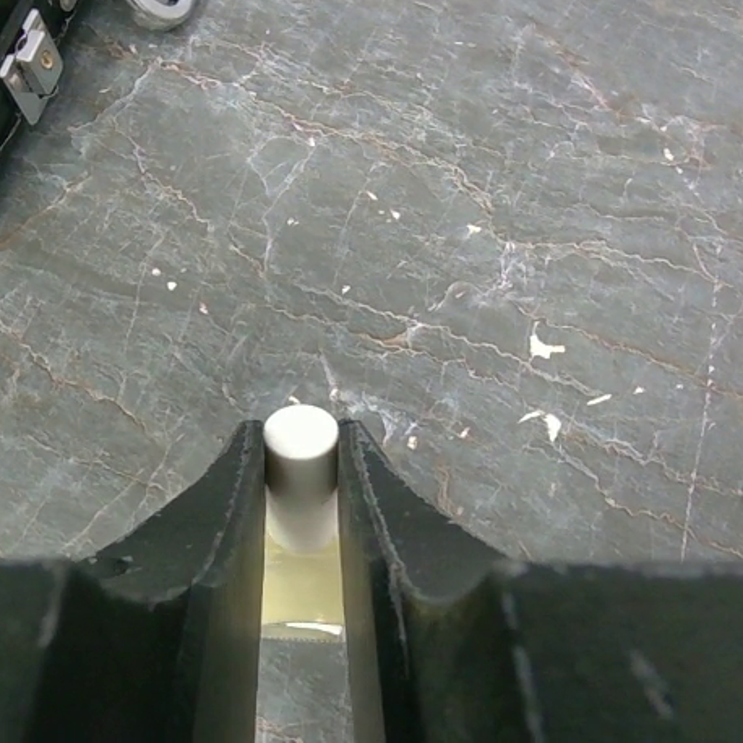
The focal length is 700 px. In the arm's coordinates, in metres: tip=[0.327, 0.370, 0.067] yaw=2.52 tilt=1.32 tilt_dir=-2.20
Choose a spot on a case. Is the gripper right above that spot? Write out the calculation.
Case: at (7, 60)
Where the gripper would land: (303, 434)
Error right in the picture ≈ -0.091 m
Error up in the picture ≈ 0.123 m
Picture right, in the arm's axes = (cos(yaw), sin(yaw)) = (cos(2.52), sin(2.52)) = (-0.813, 0.582)
Picture up, in the arm's axes = (-sin(yaw), cos(yaw)) = (-0.582, -0.813)
Move = error right × picture right + error up × picture up = -0.091 × (-0.813, 0.582) + 0.123 × (-0.582, -0.813) = (0.002, -0.153) m
Goal = tip + move = (0.327, 0.370) + (0.002, -0.153) = (0.329, 0.217) m
Length of the move = √(0.002² + (-0.153)²) = 0.153 m
Lined up (within 0.02 m)? 0.153 ≥ 0.02, so no
